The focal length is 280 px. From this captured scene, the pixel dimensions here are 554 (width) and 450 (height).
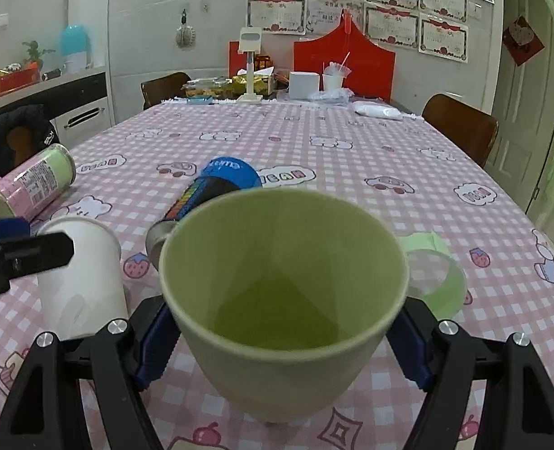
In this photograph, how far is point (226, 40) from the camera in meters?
1.099

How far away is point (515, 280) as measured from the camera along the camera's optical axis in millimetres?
199

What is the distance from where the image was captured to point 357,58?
914mm

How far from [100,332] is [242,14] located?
138.4cm

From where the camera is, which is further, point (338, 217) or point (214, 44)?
point (214, 44)

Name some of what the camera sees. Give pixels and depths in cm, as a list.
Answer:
- green cup [283, 298]: 13.6 cm

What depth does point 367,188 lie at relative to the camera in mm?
345

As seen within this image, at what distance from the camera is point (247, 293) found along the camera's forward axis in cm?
13.0

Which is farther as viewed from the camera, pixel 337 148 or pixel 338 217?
pixel 337 148

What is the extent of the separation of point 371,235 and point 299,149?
0.374m

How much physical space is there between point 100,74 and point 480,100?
2.089m

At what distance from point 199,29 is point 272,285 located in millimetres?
1401

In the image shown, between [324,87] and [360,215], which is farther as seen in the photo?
[324,87]

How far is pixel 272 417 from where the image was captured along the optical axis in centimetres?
10.1

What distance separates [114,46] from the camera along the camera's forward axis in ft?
3.699

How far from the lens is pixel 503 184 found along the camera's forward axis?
1715 millimetres

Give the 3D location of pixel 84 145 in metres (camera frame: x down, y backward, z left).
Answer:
(-0.156, -0.465, 0.404)

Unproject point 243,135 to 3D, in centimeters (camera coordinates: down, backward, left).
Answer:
(-16.9, -50.7, 6.4)
